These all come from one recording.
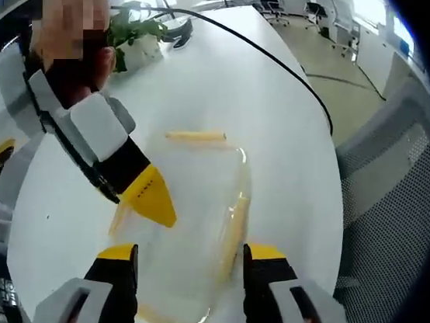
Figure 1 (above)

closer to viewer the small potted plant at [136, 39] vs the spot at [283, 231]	The spot at [283, 231].
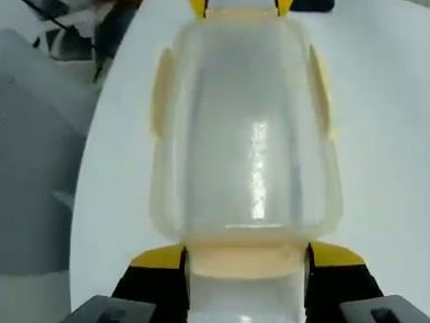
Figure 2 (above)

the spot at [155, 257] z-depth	9.9 cm.
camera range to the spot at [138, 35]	32.6 cm.
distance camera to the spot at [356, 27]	29.0 cm.
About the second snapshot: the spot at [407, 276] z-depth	17.6 cm.
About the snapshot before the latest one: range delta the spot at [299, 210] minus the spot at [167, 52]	-34.1 cm.
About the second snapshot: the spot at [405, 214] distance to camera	19.8 cm.
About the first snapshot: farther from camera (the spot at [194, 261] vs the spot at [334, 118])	The spot at [334, 118].
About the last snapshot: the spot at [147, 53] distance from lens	30.9 cm.
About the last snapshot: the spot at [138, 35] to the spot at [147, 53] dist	5.1 cm.
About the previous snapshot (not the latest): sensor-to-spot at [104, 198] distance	23.6 cm.
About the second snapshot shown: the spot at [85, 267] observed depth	22.5 cm.
